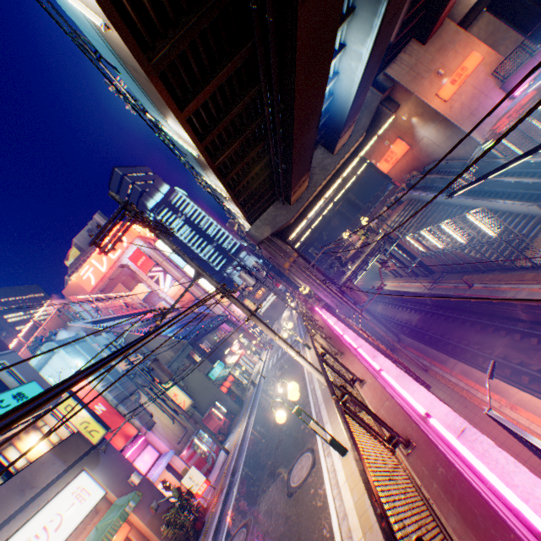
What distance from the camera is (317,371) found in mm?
7832

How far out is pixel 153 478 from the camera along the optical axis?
14.4 metres

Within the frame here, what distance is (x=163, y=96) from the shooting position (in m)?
6.79

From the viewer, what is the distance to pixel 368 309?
2311 centimetres

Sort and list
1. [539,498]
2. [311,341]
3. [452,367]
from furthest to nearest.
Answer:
[452,367]
[311,341]
[539,498]

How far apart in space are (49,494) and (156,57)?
13.9 m

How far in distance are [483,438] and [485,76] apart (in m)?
28.6

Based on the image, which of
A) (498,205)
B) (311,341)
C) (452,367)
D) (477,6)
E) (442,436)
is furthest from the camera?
(477,6)

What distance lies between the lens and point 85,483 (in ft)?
34.5

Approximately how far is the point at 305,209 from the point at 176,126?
1639 centimetres

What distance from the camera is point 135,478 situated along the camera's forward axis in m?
11.5

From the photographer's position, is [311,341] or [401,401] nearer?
[401,401]

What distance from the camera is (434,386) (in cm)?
1514

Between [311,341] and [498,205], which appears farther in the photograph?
[498,205]

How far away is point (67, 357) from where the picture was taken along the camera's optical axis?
16844 mm

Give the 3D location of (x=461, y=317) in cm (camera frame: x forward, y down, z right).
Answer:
(1894, 328, 1340)

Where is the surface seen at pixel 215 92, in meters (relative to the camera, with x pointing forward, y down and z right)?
(8.58, -5.64, -1.76)

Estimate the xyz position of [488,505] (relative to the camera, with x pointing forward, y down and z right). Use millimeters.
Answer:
(2689, 2332, 2164)

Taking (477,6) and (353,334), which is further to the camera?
(477,6)

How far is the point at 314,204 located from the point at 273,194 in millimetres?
4187

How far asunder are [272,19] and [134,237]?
153ft

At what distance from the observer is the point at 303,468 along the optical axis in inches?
335

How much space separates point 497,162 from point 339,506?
25818mm
